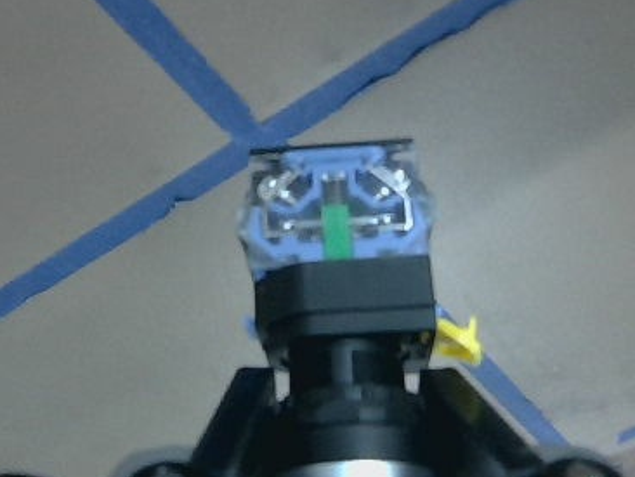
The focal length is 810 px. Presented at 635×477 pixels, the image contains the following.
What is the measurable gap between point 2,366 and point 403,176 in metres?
0.174

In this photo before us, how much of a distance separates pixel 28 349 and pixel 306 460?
16.0cm

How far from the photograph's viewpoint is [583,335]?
307 mm

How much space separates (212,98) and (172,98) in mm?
10

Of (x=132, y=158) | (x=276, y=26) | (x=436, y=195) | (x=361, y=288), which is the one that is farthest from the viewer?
(x=436, y=195)

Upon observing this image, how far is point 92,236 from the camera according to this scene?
233mm

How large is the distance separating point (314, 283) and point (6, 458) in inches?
8.48

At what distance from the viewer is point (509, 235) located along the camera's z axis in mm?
260

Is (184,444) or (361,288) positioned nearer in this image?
(361,288)

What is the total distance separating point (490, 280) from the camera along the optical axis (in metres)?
0.275

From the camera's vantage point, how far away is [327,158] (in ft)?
0.520

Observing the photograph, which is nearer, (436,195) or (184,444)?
(436,195)

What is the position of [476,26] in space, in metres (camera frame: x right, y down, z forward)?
(0.040, -0.053, 0.202)

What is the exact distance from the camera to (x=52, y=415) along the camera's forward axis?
293 mm

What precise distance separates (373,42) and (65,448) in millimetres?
201

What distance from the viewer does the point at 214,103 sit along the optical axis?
0.678 ft

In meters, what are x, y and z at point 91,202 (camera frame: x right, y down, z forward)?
(-0.063, -0.010, 0.224)

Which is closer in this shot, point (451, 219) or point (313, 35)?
point (313, 35)

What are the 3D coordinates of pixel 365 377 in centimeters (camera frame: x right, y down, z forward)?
(0.8, 2.4, 14.3)

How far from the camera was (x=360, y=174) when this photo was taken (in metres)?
0.157

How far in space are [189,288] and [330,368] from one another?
0.395 feet

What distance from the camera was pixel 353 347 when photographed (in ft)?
0.473

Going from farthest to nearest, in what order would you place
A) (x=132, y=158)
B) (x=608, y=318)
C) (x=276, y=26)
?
(x=608, y=318) → (x=132, y=158) → (x=276, y=26)
